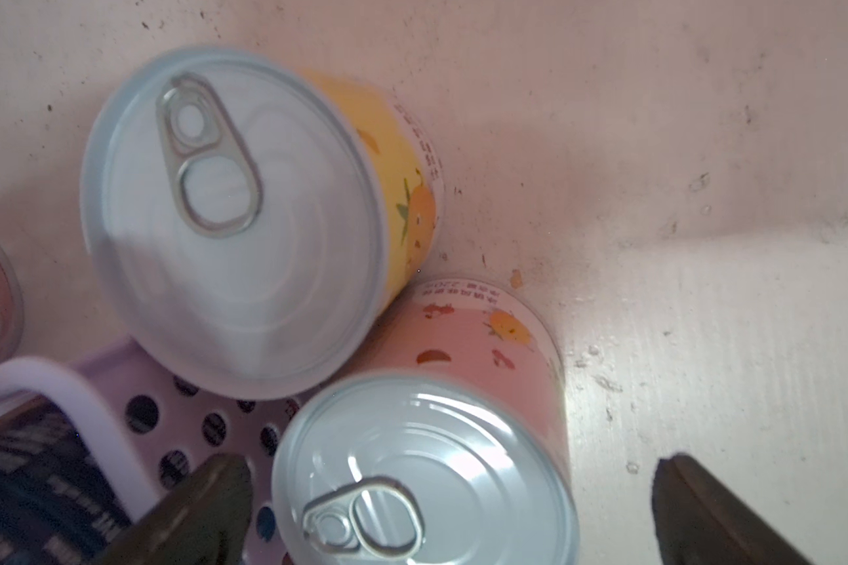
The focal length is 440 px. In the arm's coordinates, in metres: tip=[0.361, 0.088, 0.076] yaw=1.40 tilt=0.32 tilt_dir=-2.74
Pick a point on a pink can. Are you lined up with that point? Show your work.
Pink can: at (422, 505)
Spot straight below the gripper: (467, 457)
Error right in the image ≈ -0.011 m
Error up in the image ≈ -0.014 m
Image right, in the arm's axes = (cos(yaw), sin(yaw)) = (cos(1.40), sin(1.40)) = (0.170, 0.985)
Image up, in the arm's axes = (-sin(yaw), cos(yaw)) = (-0.985, 0.170)
Move = error right × image right + error up × image up = -0.011 × (0.170, 0.985) + (-0.014) × (-0.985, 0.170) = (0.012, -0.013) m
New position = tip + move = (0.361, 0.088) + (0.012, -0.013) = (0.373, 0.075) m
Length of the move = √(0.012² + (-0.013)²) = 0.018 m
Lined up (within 0.02 m)? 0.018 < 0.02, so yes
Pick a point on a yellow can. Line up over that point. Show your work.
Yellow can: at (231, 219)
Spot straight below the gripper: (467, 457)
Error right in the image ≈ -0.055 m
Error up in the image ≈ 0.050 m
Image right, in the arm's axes = (cos(yaw), sin(yaw)) = (cos(1.40), sin(1.40)) = (0.170, 0.985)
Image up, in the arm's axes = (-sin(yaw), cos(yaw)) = (-0.985, 0.170)
Move = error right × image right + error up × image up = -0.055 × (0.170, 0.985) + 0.050 × (-0.985, 0.170) = (-0.059, -0.046) m
New position = tip + move = (0.361, 0.088) + (-0.059, -0.046) = (0.302, 0.042) m
Length of the move = √((-0.059)² + (-0.046)²) = 0.075 m
Lined up before moving (within 0.02 m)? 0.075 ≥ 0.02, so no
